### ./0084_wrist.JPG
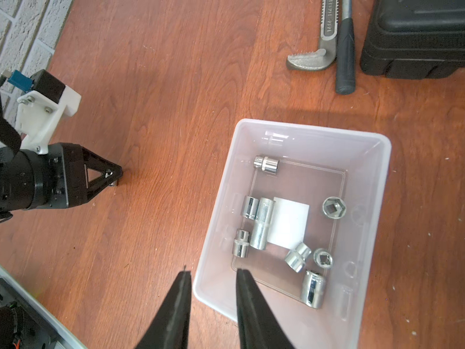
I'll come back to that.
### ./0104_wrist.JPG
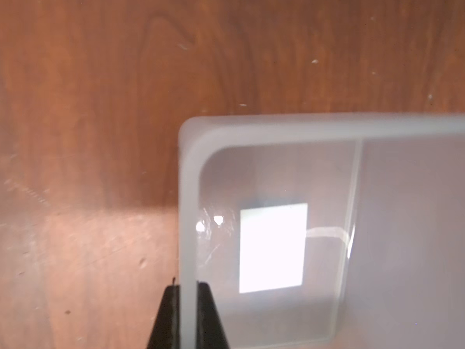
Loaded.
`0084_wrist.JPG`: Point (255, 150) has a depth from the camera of 214 millimetres.
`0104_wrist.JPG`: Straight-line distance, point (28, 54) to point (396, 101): 182 millimetres.
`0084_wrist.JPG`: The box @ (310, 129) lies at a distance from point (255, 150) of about 68 millimetres.
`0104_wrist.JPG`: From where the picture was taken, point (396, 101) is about 153 millimetres away.
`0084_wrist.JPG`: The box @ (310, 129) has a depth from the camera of 157 millimetres.
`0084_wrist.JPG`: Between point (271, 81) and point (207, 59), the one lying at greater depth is point (207, 59).
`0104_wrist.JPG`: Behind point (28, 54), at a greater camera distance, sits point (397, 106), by 57 millimetres.
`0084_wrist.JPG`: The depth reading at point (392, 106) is 210 millimetres.
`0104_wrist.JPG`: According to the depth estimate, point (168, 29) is 111 millimetres from the camera.
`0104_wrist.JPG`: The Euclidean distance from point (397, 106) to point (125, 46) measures 143 millimetres.
